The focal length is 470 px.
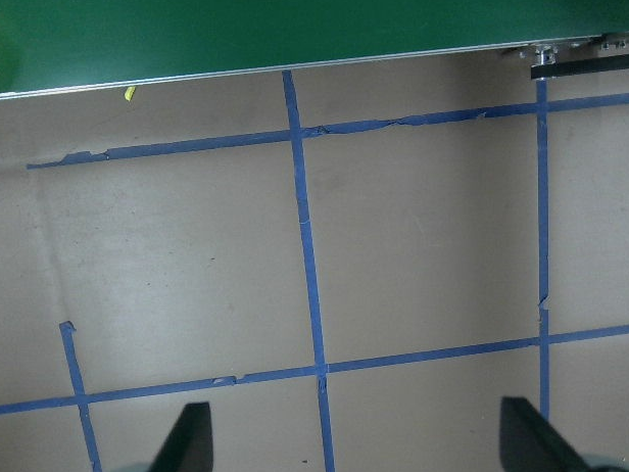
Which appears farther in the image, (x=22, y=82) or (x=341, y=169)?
(x=341, y=169)

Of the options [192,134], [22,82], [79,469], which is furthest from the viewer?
[79,469]

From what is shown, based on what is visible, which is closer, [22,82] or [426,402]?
[22,82]

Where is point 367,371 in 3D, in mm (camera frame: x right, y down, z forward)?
(56, 143, 498)

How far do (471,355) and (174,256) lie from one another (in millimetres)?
325

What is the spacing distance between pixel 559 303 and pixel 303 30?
376 mm

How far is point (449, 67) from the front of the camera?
447 millimetres

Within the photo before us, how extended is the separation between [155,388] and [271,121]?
296mm

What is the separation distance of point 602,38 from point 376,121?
0.20m

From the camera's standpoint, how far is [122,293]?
468mm

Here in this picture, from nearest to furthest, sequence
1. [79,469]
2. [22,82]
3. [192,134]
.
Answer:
[22,82]
[192,134]
[79,469]

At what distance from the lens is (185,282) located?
1.542 feet

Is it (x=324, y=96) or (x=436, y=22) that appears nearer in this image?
(x=436, y=22)

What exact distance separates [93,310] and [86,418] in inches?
4.69

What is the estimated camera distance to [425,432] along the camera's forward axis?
1.688 ft

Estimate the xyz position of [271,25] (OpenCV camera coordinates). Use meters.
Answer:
(-0.033, -0.162, 0.364)

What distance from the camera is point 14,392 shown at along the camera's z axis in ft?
1.58

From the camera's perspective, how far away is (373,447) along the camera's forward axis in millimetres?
514

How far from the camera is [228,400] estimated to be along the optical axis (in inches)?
19.49

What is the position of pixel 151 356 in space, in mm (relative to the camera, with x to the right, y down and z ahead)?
(-166, 122, 482)

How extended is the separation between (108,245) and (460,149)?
354mm

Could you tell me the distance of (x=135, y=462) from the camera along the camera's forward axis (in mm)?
502

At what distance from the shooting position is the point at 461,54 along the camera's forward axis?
44.5 centimetres
